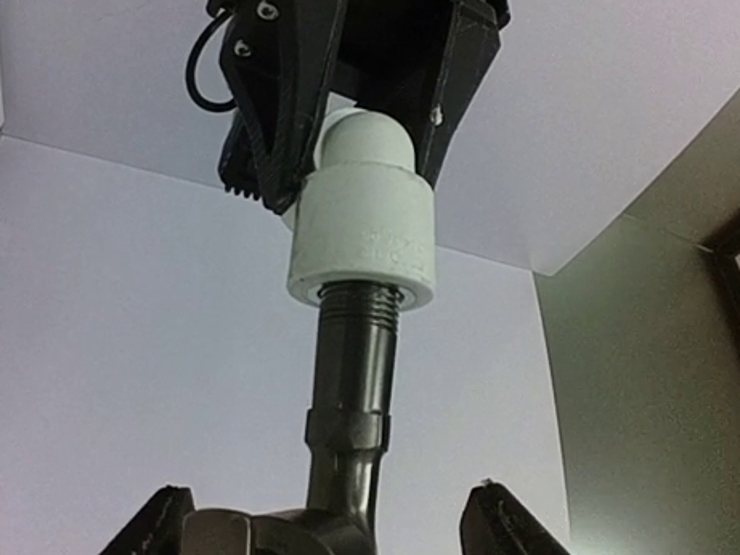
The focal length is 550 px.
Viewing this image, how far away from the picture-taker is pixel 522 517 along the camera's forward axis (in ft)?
0.276

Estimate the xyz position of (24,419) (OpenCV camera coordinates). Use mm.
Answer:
(-380, 166, 521)

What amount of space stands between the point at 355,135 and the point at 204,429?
555 mm

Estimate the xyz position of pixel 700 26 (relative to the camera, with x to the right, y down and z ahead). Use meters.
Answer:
(0.428, -0.308, 0.569)

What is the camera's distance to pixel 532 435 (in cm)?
81.6

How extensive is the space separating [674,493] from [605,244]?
23.02 inches

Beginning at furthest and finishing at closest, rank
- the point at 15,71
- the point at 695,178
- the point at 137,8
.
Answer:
1. the point at 695,178
2. the point at 15,71
3. the point at 137,8

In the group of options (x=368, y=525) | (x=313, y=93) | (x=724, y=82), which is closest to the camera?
(x=368, y=525)

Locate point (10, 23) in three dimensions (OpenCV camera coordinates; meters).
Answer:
(-0.441, -0.309, 0.529)

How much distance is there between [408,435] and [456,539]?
0.158m

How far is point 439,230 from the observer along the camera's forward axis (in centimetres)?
90.6

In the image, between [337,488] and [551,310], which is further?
[551,310]

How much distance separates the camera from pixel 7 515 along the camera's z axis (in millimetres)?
457

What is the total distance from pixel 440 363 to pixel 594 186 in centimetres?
36.6

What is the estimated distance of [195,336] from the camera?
676 mm

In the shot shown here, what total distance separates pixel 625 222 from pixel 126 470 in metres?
1.267

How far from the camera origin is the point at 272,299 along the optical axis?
757 mm

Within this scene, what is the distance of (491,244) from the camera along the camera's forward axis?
0.939m

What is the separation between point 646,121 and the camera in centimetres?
70.6

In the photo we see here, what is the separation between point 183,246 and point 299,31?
2.122 feet

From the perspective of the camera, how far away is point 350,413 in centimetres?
12.2

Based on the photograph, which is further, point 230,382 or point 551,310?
point 551,310

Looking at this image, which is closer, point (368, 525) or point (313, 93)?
point (368, 525)
